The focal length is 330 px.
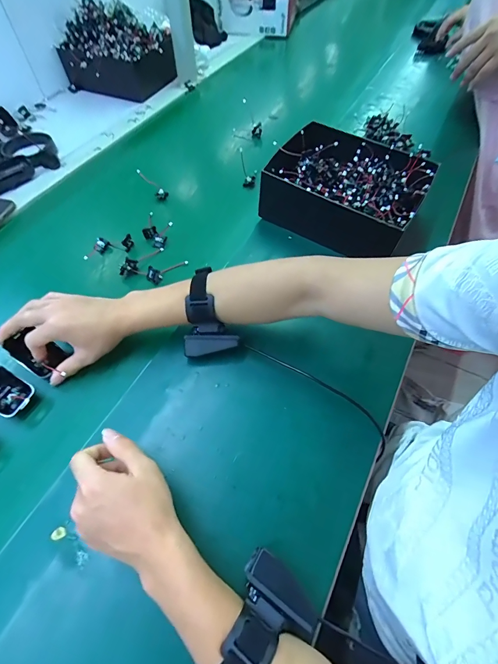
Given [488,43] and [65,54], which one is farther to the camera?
[65,54]

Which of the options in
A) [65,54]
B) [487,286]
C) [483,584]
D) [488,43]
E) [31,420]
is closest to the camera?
[487,286]

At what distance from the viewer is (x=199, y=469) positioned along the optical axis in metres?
0.368

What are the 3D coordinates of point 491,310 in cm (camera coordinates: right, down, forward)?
(17.1, -1.5, 23.5)

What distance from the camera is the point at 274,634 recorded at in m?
0.268

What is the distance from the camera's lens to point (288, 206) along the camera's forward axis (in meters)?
0.534

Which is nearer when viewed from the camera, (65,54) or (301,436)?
(301,436)

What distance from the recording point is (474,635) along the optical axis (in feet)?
0.909

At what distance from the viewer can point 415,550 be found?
1.170ft

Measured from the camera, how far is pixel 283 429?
39.9 centimetres

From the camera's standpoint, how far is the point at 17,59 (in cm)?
77.0

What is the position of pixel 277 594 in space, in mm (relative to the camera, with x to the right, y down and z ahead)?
(24, 228, 288)

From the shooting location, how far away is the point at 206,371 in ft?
1.416

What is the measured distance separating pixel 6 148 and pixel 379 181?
2.390 feet

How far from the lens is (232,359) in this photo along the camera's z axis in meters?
0.434

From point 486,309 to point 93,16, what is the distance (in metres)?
1.072

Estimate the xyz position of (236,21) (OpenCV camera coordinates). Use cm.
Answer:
(-4.4, -108.3, 115.8)

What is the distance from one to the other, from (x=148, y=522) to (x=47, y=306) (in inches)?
10.68

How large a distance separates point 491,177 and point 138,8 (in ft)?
3.069

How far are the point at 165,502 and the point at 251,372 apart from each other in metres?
0.181

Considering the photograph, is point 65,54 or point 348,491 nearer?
point 348,491

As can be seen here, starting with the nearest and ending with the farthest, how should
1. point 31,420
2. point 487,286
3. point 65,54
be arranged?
point 487,286 < point 31,420 < point 65,54

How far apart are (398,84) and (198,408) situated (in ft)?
3.254
